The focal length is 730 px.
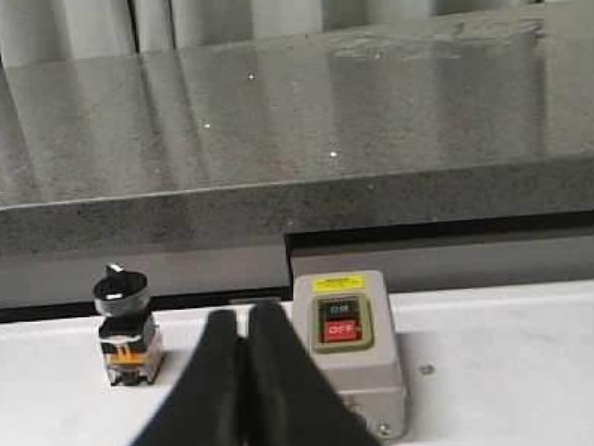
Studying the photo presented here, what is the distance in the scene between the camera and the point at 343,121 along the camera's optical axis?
0.63 metres

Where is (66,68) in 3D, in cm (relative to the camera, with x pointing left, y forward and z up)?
(33.8, 104.9, 22.7)

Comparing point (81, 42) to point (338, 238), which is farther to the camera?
point (81, 42)

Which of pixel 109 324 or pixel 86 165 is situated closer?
pixel 109 324

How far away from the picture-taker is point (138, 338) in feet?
1.50

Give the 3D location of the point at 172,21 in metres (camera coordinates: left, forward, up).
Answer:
(0.188, 1.088, 0.305)

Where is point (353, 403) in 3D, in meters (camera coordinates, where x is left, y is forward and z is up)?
(-0.029, 0.394, -0.092)

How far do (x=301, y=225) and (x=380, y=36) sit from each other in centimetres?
54.1

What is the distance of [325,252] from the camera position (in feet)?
1.76

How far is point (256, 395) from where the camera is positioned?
0.291 feet

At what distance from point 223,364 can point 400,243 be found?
446mm

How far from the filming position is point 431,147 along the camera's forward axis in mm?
539

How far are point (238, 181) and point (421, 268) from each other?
14.4cm

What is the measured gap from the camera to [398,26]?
41.02 inches

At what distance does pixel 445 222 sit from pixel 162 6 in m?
0.71

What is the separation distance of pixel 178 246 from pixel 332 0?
66.1 centimetres

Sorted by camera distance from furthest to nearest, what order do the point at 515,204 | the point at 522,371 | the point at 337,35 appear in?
the point at 337,35 → the point at 515,204 → the point at 522,371

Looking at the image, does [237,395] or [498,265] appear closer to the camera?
[237,395]

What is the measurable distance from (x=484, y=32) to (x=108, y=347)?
25.84 inches

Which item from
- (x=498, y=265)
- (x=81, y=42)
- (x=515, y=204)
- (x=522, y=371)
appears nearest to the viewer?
(x=522, y=371)

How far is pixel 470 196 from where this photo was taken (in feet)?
1.65

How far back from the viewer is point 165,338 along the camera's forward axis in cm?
51.8

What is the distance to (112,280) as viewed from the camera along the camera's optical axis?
0.46 m
